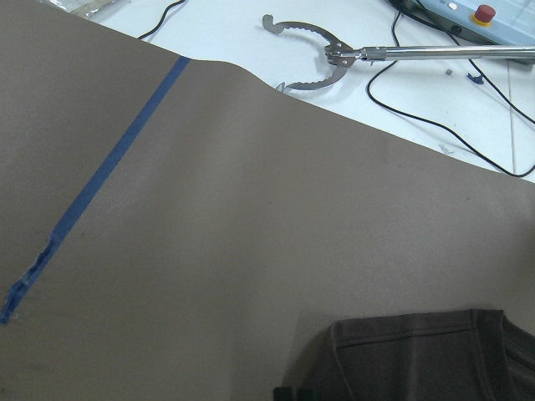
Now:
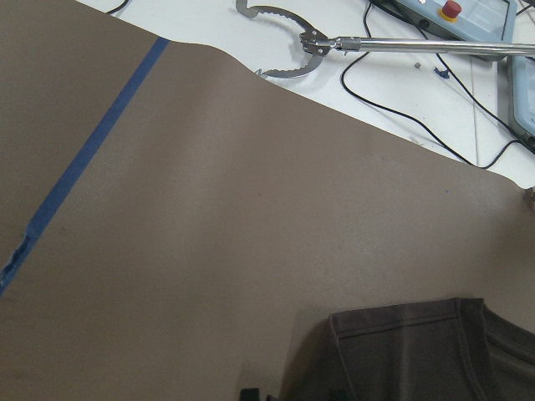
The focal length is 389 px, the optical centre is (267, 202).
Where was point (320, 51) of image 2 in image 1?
[344, 62]
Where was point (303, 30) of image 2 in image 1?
[328, 43]
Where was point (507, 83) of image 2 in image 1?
out of view
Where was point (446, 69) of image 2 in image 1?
[480, 75]
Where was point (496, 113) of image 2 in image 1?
[534, 118]
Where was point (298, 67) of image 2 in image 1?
[322, 79]
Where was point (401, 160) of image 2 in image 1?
[419, 168]
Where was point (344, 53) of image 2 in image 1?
[370, 63]
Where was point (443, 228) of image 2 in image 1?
[462, 237]
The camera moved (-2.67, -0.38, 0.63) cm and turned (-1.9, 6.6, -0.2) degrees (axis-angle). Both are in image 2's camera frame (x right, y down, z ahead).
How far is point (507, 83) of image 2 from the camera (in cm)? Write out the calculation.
In image 1: out of view, so can't triangulate
Estimated depth ≈ 66.3 cm
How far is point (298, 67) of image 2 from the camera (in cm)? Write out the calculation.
In image 1: (322, 79)
Lens distortion: small
With the camera's turn undone = (322, 79) rotated by (1.9, -6.6, 0.2) degrees = (278, 66)
Shift in x = 278 - 298 = -20 px
Pixels from centre = 278 - 267 = 11 px
Depth = (focal length * move right - pixels from centre * move ahead) / shift = (389 * (-2.67) - 11 * 0.63) / (-20) = (-1038.63 - 6.93) / (-20) = -1045.56 / (-20) = 52.3 cm
